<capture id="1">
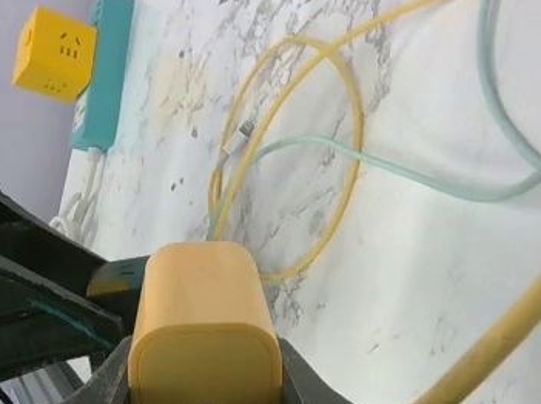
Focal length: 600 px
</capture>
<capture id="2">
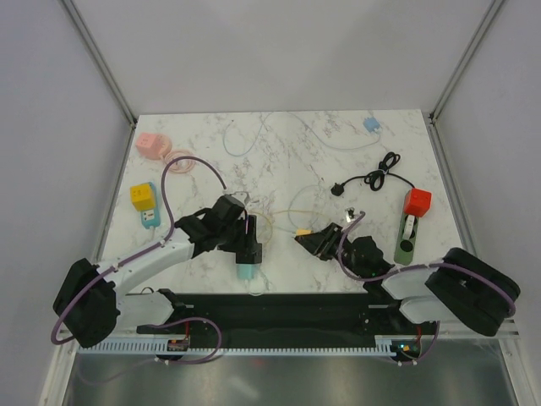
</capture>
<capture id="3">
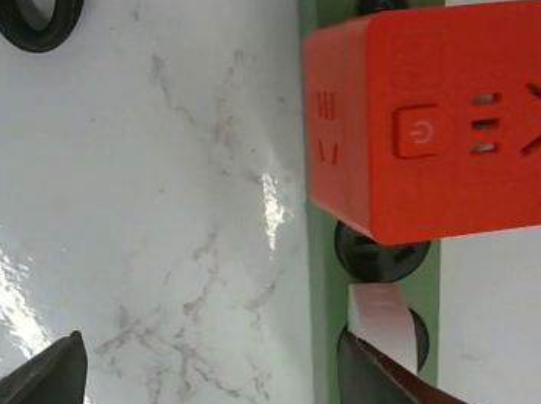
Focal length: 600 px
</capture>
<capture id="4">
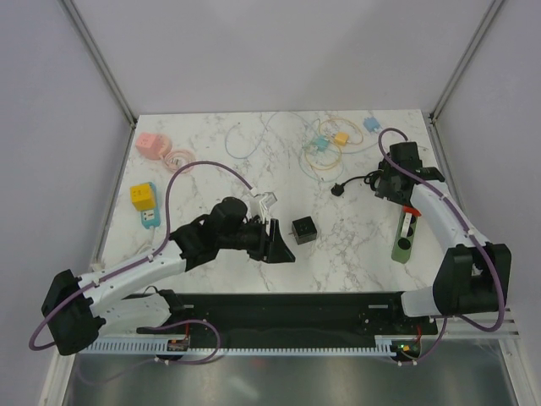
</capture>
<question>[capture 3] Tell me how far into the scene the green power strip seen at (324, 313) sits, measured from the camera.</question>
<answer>9.5 inches.</answer>
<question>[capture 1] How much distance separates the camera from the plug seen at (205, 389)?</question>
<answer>4.2 inches.</answer>
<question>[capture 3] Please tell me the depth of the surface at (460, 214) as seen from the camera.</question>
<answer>6.5 inches.</answer>
